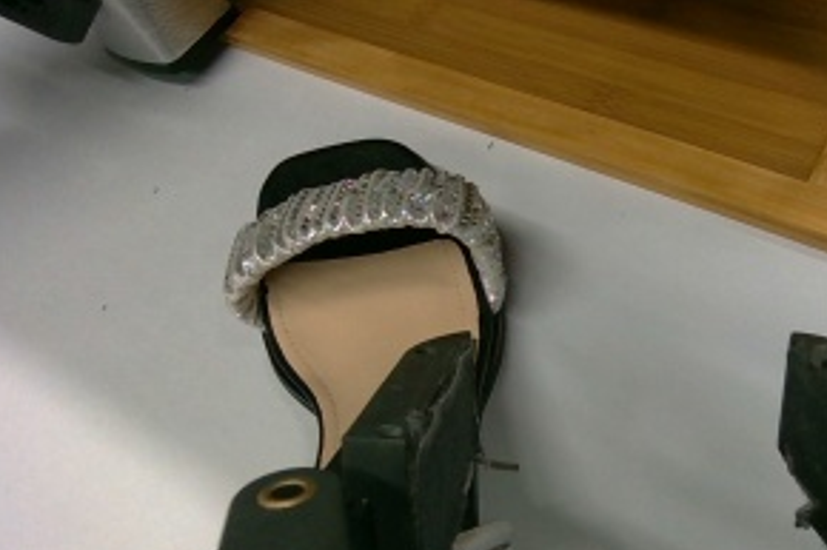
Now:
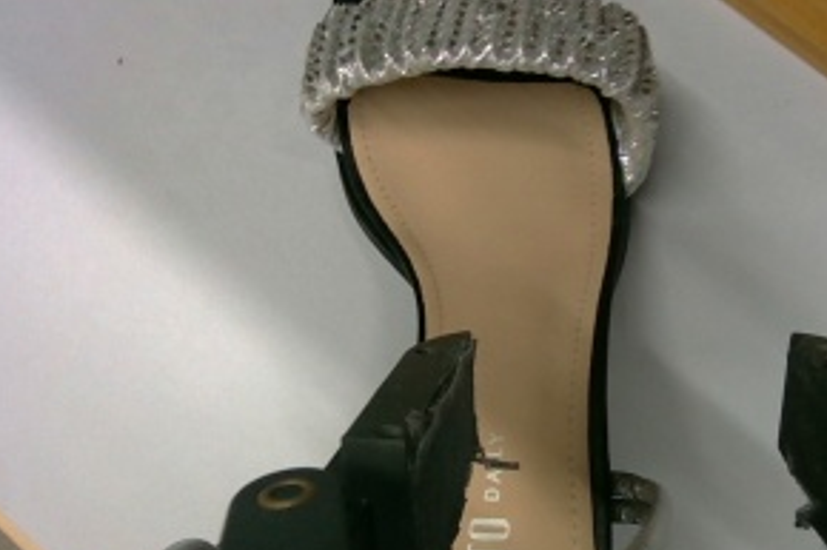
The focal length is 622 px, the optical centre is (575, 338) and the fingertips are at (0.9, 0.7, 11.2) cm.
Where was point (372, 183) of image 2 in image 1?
[287, 347]
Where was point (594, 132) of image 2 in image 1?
[458, 269]
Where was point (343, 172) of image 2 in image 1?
[268, 347]
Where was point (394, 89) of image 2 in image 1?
[301, 274]
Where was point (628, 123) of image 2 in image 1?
[475, 253]
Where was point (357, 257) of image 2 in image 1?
[286, 415]
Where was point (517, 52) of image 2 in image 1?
[364, 217]
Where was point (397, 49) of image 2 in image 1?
[281, 238]
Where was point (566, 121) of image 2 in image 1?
[435, 267]
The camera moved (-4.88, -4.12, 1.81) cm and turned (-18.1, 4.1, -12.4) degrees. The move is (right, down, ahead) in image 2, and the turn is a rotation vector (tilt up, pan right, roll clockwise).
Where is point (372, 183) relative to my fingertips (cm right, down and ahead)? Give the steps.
In image 1: (287, 347)
Lens distortion: small
With the camera's turn undone = (287, 347) rotated by (18.1, -4.1, 12.4) degrees = (238, 67)
Parallax in x = 238 - 372 = -134 px
Pixels from centre = 238 - 575 = -337 px
Depth = (focal length × move right - pixels from centre × move ahead) / parallax = (622 × (-4.88) - (-337) × 1.81) / (-134) = (-3035.36 - (-609.97)) / (-134) = -2425.39 / (-134) = 18.1 cm
Right of the camera = (x - centre x) × depth / focal length = (372 - 575) × 18.1 / 622 = -5.9 cm
Down from the camera = (y - centre y) × depth / focal length = (183 - 338) × 18.1 / 622 = -4.5 cm
Offset = (right, down, depth) - fingertips = (-5.9, -4.5, 18.1) - (0.9, 0.7, 11.2) = (-6.8, -5.2, 6.9) cm
Between the fingers? no
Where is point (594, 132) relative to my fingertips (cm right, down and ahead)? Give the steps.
In image 1: (458, 269)
Lens distortion: small
With the camera's turn undone = (458, 269) rotated by (18.1, -4.1, 12.4) degrees = (440, 21)
Parallax in x = 440 - 594 = -154 px
Pixels from centre = 440 - 575 = -135 px
Depth = (focal length × move right - pixels from centre × move ahead) / parallax = (622 × (-4.88) - (-135) × 1.81) / (-154) = (-3035.36 - (-244.35)) / (-154) = -2791.01 / (-154) = 18.1 cm
Right of the camera = (x - centre x) × depth / focal length = (594 - 575) × 18.1 / 622 = 0.6 cm
Down from the camera = (y - centre y) × depth / focal length = (132 - 338) × 18.1 / 622 = -6.0 cm
Offset = (right, down, depth) - fingertips = (0.6, -6.0, 18.1) - (0.9, 0.7, 11.2) = (-0.3, -6.7, 6.9) cm
Between the fingers? no
